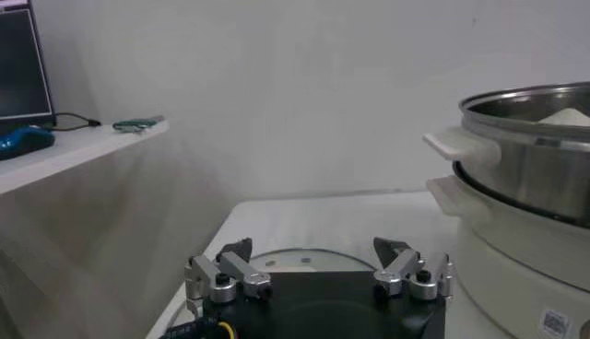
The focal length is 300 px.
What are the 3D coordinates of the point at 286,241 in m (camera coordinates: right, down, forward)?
(-0.020, 0.117, 0.513)

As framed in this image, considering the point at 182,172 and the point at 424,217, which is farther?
the point at 182,172

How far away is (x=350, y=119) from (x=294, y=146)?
0.429ft

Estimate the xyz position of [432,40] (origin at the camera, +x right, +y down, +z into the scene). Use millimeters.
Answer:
(247, -241, 551)

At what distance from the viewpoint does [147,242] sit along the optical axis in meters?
0.782

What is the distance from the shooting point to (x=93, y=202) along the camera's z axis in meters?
0.763

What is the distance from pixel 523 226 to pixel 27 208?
1058 millimetres

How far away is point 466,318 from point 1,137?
1.897 ft

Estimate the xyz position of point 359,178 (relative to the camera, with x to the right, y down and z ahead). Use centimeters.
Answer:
(13.4, 1.3, 65.7)

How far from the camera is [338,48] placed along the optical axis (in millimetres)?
578

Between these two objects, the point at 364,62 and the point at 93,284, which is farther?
the point at 93,284

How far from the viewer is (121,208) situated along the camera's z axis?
75.9 cm

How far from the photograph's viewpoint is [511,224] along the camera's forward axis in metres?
0.265

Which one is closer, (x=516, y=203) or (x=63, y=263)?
(x=516, y=203)

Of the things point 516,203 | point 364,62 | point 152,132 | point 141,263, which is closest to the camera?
point 516,203

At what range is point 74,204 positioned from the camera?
2.533 ft

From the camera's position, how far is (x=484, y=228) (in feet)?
0.979

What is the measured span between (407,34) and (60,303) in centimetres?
116.3

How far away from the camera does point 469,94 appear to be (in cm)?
57.4

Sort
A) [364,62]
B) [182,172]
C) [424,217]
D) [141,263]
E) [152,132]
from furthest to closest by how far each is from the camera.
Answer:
[141,263] > [182,172] > [364,62] > [424,217] > [152,132]

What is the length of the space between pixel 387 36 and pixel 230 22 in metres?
0.301

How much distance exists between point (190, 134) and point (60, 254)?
1.790 feet

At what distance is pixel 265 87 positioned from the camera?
62.1 cm
